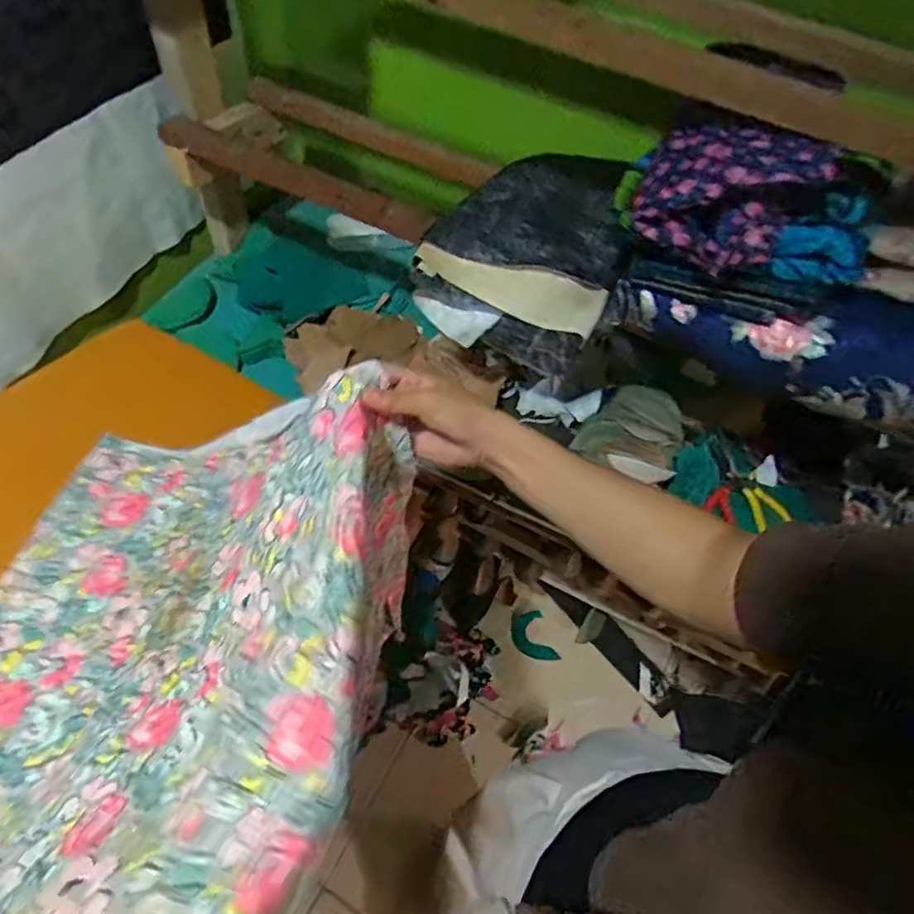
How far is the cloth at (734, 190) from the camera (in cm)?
53.0
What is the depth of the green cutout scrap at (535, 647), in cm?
132.1
